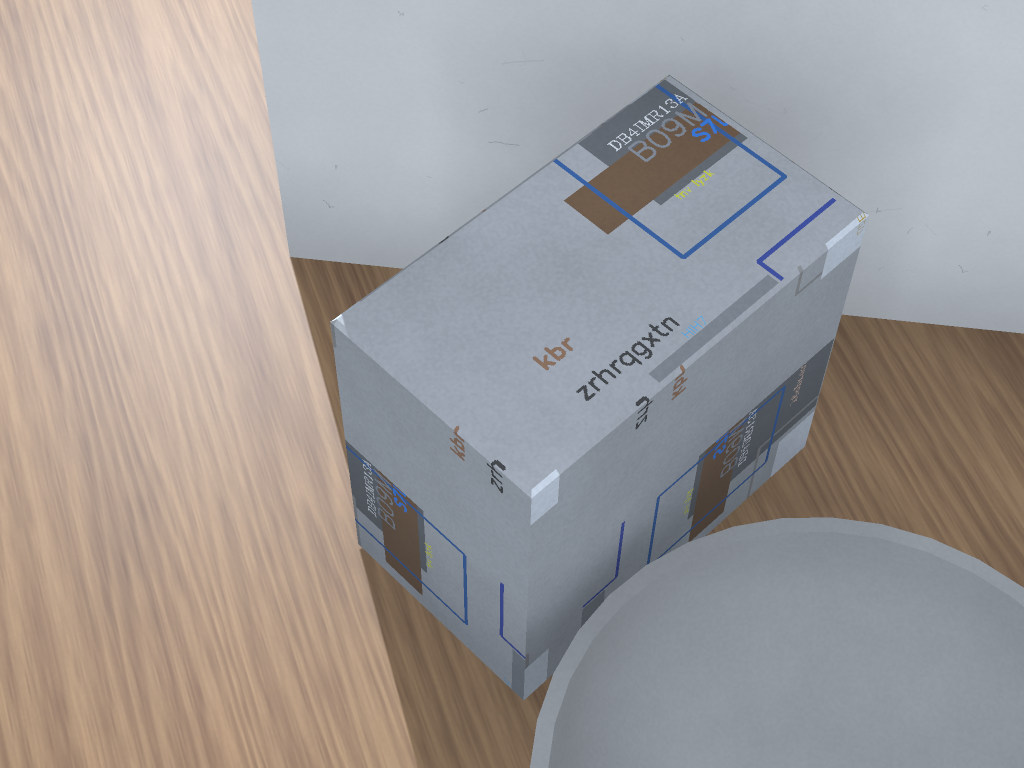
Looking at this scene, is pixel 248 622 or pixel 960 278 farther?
pixel 960 278

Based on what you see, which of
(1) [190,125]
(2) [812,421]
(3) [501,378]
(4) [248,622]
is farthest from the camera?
(1) [190,125]

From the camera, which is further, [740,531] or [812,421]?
[812,421]

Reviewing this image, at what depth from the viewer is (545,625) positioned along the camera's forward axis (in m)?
0.30

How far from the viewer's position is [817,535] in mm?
308

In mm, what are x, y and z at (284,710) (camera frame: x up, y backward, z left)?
(-60, -317, 42)

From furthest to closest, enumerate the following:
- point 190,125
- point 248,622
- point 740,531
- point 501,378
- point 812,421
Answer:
point 190,125, point 812,421, point 248,622, point 740,531, point 501,378

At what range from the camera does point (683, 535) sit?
1.074 ft

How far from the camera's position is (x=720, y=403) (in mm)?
295

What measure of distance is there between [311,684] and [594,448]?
0.09m

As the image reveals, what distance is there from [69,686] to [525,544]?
0.336ft

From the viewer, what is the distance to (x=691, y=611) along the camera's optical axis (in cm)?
31.1

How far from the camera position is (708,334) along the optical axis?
0.904 feet

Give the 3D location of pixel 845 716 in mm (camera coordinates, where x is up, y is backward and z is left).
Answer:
(-61, -313, -61)

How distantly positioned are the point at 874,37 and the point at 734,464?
0.270 ft

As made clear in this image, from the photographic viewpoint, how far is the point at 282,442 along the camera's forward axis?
13.82 inches

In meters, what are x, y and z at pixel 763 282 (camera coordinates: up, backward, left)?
(0.017, -0.282, -0.041)

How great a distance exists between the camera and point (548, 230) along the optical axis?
0.29m

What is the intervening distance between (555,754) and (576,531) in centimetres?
3.8

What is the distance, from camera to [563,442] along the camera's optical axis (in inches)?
10.37

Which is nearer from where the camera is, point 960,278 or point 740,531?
point 740,531

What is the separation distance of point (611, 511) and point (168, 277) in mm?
134

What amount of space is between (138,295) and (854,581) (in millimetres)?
165
